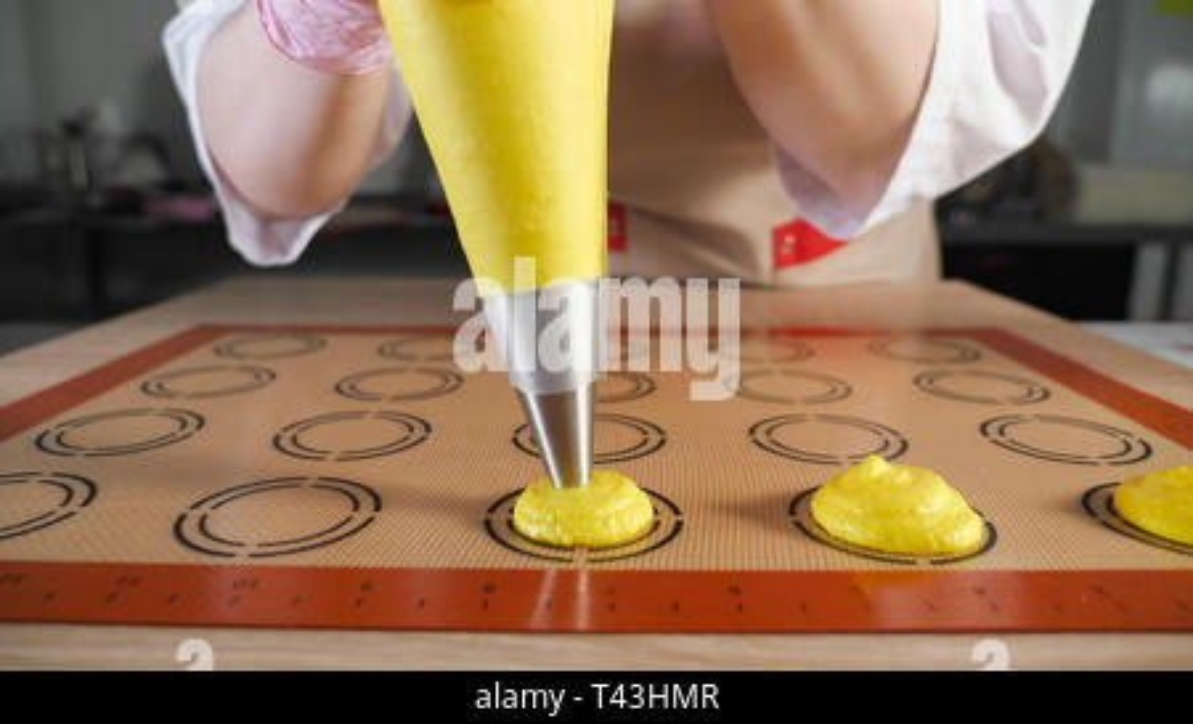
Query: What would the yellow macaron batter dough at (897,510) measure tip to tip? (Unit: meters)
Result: 0.044
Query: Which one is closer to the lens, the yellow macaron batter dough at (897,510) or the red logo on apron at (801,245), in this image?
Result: yellow macaron batter dough
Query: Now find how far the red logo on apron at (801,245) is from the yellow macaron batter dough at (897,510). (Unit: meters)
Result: 0.294
